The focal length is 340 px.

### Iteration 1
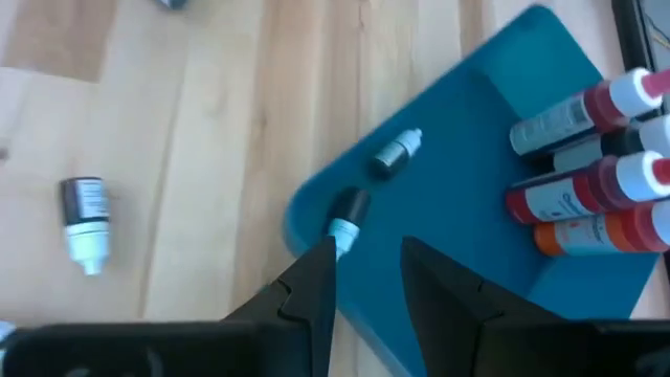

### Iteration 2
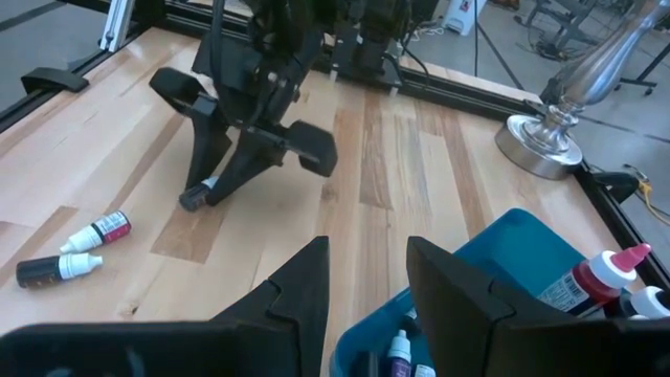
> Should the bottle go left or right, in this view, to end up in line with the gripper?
left
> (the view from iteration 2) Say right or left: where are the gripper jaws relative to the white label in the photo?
left
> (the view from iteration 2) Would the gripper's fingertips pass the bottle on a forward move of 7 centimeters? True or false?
false
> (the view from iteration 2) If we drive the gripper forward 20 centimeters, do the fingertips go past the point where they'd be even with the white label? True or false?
true
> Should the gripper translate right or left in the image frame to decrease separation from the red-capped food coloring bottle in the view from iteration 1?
right
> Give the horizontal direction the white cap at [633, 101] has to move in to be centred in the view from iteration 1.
left
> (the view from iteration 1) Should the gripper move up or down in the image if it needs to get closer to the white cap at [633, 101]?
up
